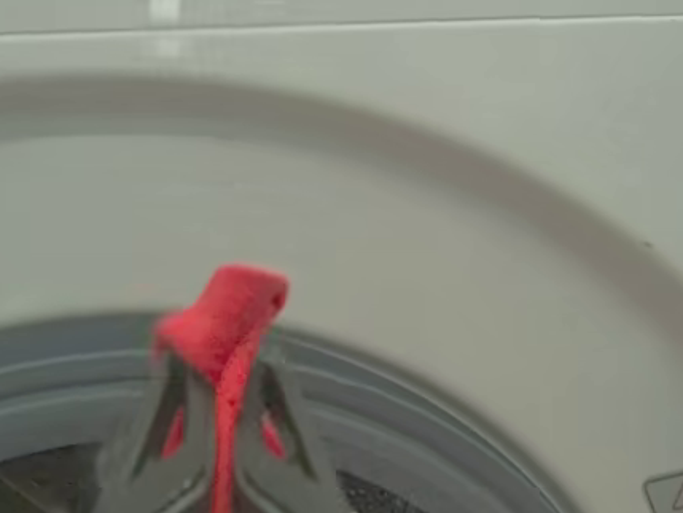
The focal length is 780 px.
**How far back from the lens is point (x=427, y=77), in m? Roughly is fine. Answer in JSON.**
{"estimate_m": 0.20}

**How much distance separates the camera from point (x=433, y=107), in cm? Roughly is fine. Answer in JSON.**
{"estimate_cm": 20}

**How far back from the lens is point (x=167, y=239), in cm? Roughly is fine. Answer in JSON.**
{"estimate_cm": 19}

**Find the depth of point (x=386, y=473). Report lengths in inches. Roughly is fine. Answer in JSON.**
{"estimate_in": 8}

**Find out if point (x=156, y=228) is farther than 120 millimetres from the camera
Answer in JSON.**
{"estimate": true}

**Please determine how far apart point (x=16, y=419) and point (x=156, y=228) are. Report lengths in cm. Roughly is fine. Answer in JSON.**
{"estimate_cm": 6}

